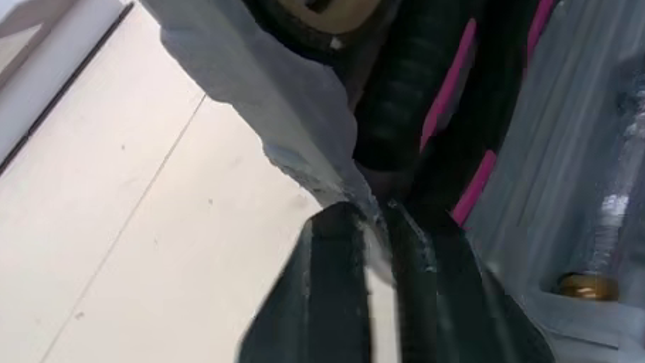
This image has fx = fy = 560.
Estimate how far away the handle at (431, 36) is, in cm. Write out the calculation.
Real size ≈ 1.1 cm
Endpoints: (397, 20), (456, 49)
Size in the image = sqrt((456 - 397)^2 + (49 - 20)^2) = 66 px
Distance from the camera = focal length * real size / size in the image = 560 * 1.1 / 66 = 9.3 cm
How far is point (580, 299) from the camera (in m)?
0.119
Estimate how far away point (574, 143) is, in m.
0.140
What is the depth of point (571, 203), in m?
0.135
